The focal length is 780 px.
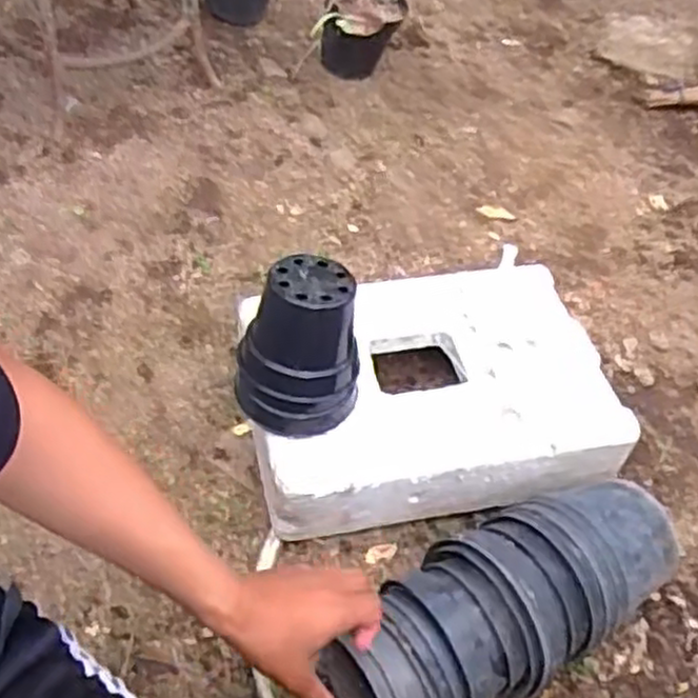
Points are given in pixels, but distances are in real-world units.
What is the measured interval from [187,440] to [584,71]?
107.3 centimetres

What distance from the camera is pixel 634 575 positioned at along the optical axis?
75.3 centimetres

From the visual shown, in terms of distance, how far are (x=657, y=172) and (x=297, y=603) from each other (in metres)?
1.05

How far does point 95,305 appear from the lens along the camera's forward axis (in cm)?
100.2

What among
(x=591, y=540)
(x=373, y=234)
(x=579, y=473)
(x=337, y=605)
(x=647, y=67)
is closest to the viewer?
(x=337, y=605)

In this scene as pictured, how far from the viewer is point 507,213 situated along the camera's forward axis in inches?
48.13

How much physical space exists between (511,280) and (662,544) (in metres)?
0.35

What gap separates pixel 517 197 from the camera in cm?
125.3

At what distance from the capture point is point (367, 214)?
1152 millimetres

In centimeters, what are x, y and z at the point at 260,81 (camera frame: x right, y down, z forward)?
(-15.1, -44.9, 129.3)

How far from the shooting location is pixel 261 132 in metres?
1.21

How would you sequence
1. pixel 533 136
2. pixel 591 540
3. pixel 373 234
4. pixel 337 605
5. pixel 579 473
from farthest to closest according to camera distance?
1. pixel 533 136
2. pixel 373 234
3. pixel 579 473
4. pixel 591 540
5. pixel 337 605

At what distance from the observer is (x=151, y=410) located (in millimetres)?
930

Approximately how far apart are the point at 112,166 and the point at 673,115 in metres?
0.99

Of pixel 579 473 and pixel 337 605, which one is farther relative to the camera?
pixel 579 473

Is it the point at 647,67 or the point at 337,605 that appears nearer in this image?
the point at 337,605

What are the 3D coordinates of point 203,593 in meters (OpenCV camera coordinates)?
(-0.100, 0.166, 0.522)

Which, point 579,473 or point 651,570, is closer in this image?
point 651,570

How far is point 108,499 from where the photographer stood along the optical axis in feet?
1.55

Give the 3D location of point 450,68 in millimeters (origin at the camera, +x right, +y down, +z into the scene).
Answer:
(185, -525, 1465)

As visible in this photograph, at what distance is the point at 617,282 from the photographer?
1141mm

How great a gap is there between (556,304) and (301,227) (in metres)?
0.38

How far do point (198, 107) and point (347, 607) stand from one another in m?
0.91
